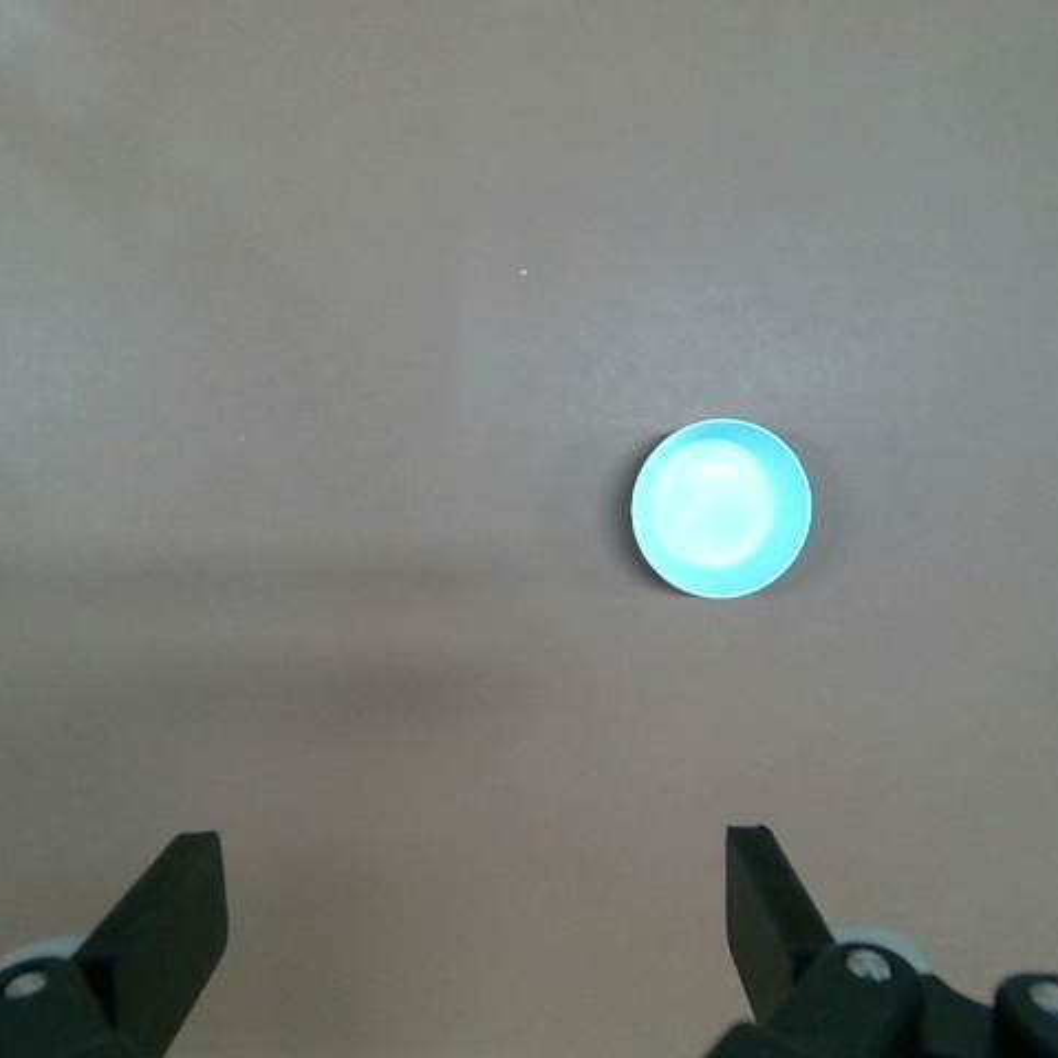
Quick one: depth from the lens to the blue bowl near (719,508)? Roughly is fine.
Around 0.61 m.
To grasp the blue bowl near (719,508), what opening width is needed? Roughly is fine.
Around 0.12 m, I'd say.
